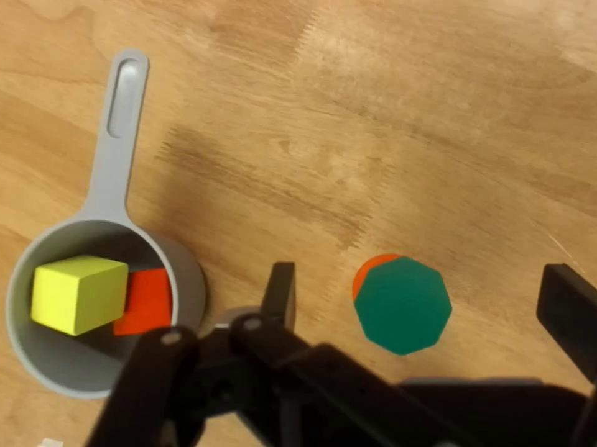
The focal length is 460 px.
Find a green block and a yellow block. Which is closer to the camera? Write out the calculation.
Green block: pixel (403, 306), depth ≈ 18.2 cm
Yellow block: pixel (78, 294), depth ≈ 21.6 cm
Compare the depths: 18.2 < 21.6
Answer: green block
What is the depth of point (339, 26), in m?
0.276
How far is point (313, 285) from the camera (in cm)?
26.8
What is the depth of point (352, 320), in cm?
26.5
